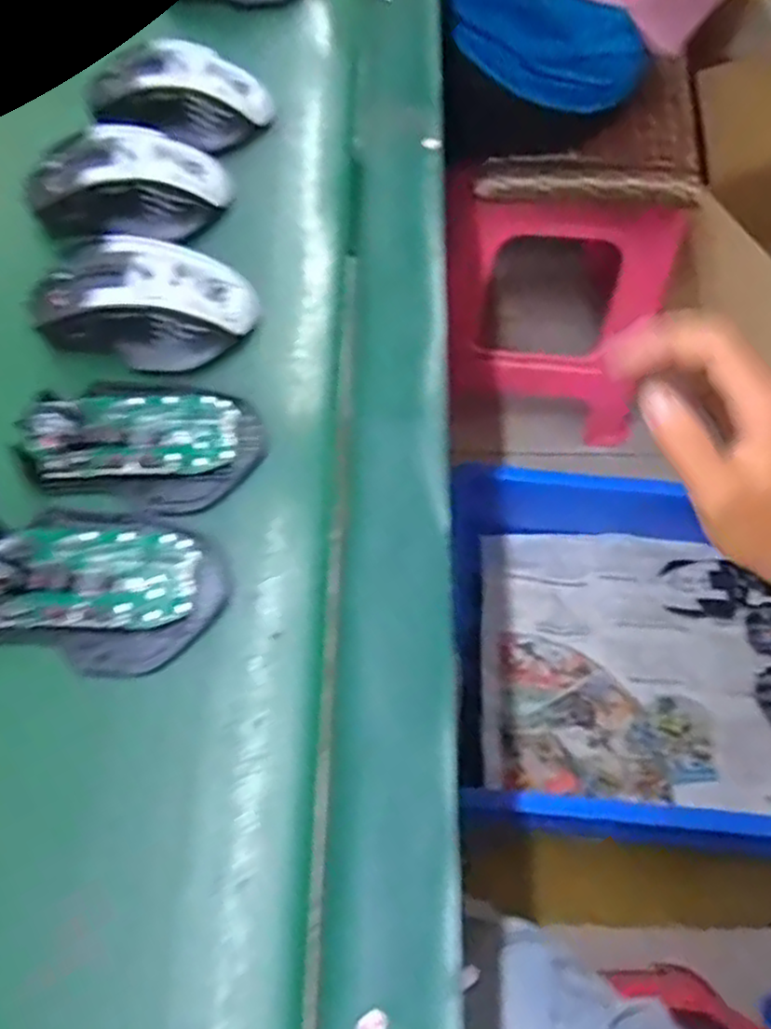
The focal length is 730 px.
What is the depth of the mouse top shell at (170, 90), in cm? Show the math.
Endpoints: (101, 71), (273, 121)
Physical span ≈ 11.5 cm
Span in pixels = sqrt((273 - 101)^2 + (121 - 71)^2) = 179 px
Depth = focal length * physical span / span in pixels = 730 * 11.5 / 179 = 46.9 cm
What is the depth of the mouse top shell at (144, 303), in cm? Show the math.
Endpoints: (46, 274), (248, 334)
Physical span ≈ 11.2 cm
Span in pixels = sqrt((248 - 46)^2 + (334 - 274)^2) = 211 px
Depth = focal length * physical span / span in pixels = 730 * 11.2 / 211 = 38.7 cm
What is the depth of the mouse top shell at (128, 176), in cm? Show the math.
Endpoints: (25, 187), (233, 191)
Physical span ≈ 12.5 cm
Span in pixels = sqrt((233 - 25)^2 + (191 - 187)^2) = 208 px
Depth = focal length * physical span / span in pixels = 730 * 12.5 / 208 = 43.9 cm
